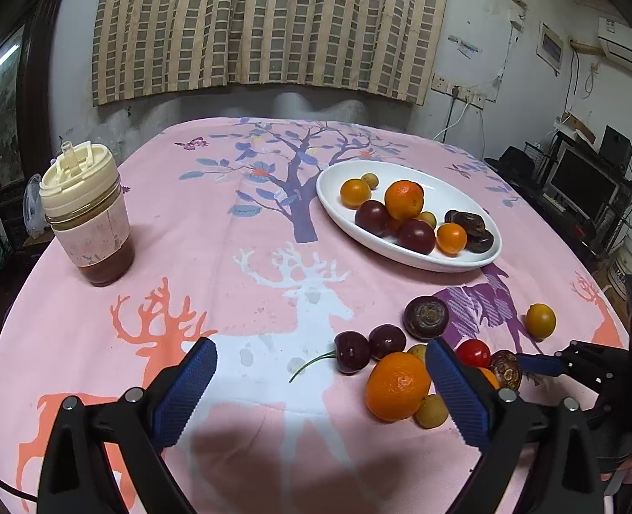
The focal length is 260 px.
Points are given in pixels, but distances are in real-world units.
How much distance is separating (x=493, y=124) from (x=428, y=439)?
5.011ft

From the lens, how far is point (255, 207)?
1.035ft

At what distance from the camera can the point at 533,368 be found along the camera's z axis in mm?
160

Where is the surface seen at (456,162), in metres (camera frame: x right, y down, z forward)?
(0.378, -0.260, 0.607)

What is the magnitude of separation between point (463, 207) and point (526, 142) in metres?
1.361

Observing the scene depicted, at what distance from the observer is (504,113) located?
3.263 feet

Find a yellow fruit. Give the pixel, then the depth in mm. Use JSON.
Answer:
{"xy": [540, 321], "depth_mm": 195}

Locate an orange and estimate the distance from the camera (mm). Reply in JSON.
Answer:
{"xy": [397, 386], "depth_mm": 131}

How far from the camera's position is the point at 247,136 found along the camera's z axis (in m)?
0.500

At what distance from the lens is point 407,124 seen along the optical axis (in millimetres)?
1065

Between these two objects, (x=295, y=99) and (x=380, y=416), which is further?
(x=295, y=99)

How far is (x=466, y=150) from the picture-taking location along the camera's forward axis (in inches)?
45.27

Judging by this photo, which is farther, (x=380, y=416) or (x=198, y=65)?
(x=198, y=65)

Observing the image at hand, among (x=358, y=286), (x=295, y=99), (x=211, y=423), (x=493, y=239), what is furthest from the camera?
(x=295, y=99)

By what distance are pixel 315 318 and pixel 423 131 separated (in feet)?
3.982

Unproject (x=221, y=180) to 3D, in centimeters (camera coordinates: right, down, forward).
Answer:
(-13.7, -11.1, 35.4)

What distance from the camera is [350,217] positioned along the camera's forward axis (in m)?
0.312

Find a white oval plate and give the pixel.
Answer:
(332, 196)

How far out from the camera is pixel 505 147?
1.122 m

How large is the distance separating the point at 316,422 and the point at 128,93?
3.895 ft
